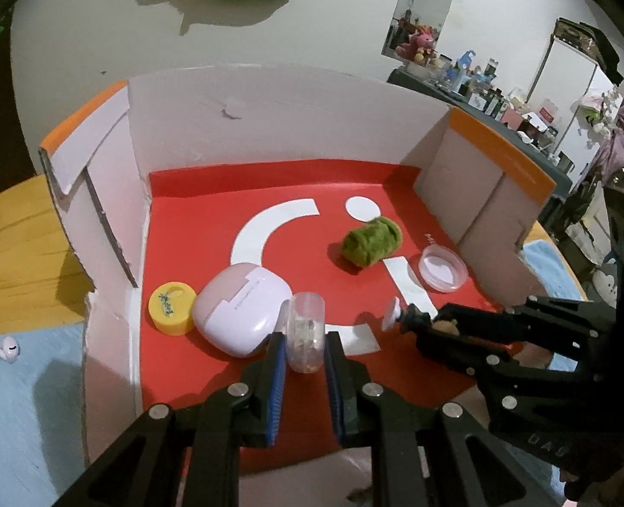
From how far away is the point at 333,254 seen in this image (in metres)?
0.190

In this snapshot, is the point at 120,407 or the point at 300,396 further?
the point at 300,396

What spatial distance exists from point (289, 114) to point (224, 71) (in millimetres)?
61

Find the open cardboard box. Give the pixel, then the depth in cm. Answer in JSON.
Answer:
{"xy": [261, 117], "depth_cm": 17.7}

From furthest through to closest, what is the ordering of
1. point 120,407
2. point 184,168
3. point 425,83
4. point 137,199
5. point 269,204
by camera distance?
point 425,83 > point 269,204 > point 184,168 > point 137,199 > point 120,407

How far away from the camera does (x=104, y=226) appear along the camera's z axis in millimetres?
104

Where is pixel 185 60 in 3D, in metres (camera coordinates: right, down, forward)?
(-0.495, -0.791, 0.763)

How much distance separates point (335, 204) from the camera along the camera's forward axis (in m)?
0.228

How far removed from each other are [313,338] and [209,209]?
5.44 inches

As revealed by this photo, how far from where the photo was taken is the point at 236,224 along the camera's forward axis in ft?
0.625

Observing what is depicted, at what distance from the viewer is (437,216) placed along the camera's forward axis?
24.7 cm

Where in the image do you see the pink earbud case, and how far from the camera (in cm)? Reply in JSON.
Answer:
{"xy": [242, 314], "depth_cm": 12.0}

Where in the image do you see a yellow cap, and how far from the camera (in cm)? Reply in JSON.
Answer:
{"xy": [172, 307], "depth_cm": 12.5}

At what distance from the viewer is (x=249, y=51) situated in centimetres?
82.9

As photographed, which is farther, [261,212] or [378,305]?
[261,212]

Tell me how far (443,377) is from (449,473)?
0.105 m

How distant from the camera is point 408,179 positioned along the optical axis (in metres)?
0.262

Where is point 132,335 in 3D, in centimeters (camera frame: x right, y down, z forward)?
(-10.1, 4.4, 11.9)

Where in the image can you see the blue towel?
[25, 426]

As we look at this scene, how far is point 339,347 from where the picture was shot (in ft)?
0.340

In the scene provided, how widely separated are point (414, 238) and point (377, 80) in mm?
139

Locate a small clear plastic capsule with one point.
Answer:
[305, 334]

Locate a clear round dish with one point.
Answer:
[442,268]
